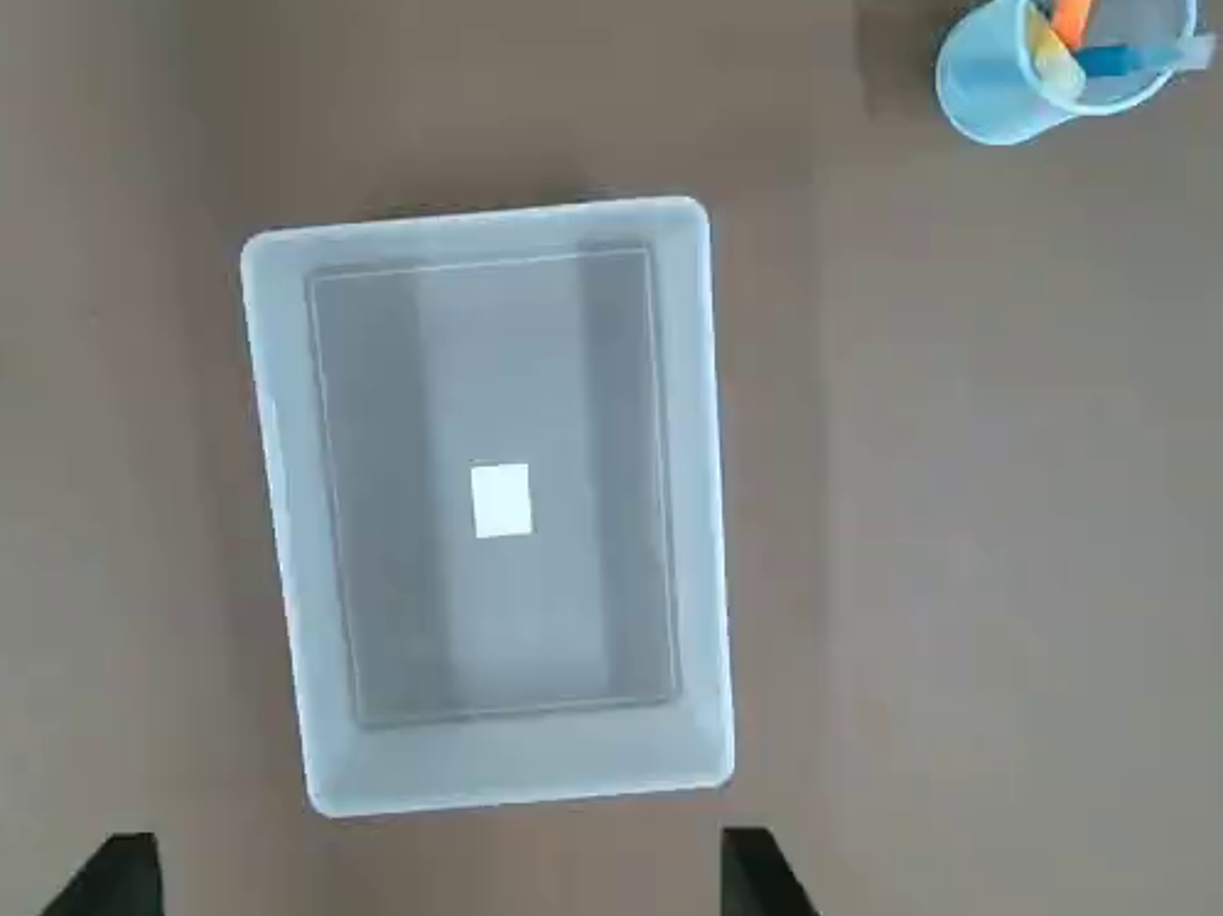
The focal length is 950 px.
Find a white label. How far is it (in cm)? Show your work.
Position in the image: (502, 487)
Edge pixels: (498, 464), (504, 535)
Span in the image = √((504 - 498)² + (535 - 464)²) = 71 px
Real span ≈ 4.6 cm
Depth = focal length × real span / span in the image = 950 × 4.6 / 71 = 61.5 cm
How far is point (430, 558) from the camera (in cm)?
61.5
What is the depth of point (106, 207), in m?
0.579
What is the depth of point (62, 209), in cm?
58.0
